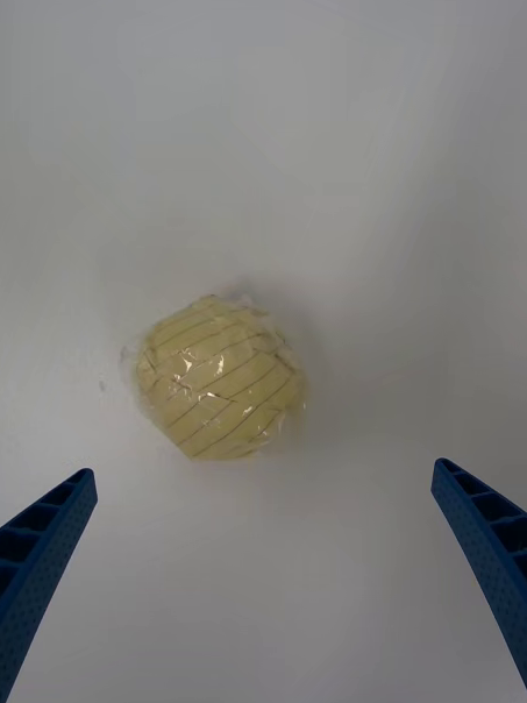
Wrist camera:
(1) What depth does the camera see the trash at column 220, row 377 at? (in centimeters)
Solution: Roughly 16.5 cm from the viewpoint.
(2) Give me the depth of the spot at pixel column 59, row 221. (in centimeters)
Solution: Around 21.8 cm.
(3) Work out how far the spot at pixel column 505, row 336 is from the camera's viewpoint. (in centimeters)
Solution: 22.7 cm or so.
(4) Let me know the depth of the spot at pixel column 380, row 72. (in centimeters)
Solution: Around 22.6 cm.
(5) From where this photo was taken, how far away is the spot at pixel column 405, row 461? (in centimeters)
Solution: It's 22.4 cm away.
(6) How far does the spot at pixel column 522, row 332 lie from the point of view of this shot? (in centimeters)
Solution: About 22.7 cm.
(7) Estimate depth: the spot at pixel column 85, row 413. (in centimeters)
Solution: Roughly 21.8 cm from the viewpoint.
